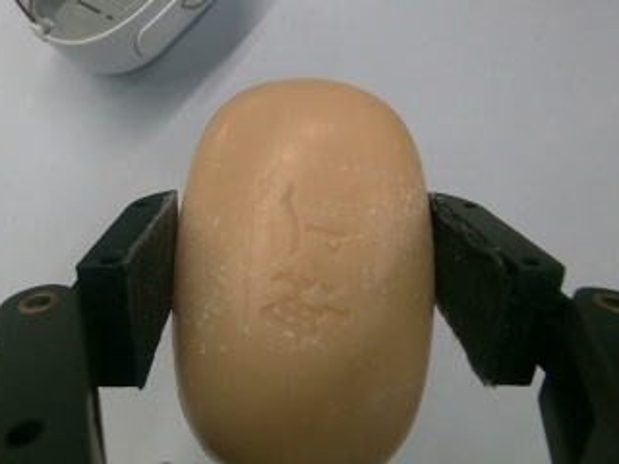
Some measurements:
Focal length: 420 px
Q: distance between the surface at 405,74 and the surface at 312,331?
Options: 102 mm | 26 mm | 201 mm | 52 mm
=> 201 mm
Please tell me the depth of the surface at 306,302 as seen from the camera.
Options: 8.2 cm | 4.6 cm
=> 8.2 cm
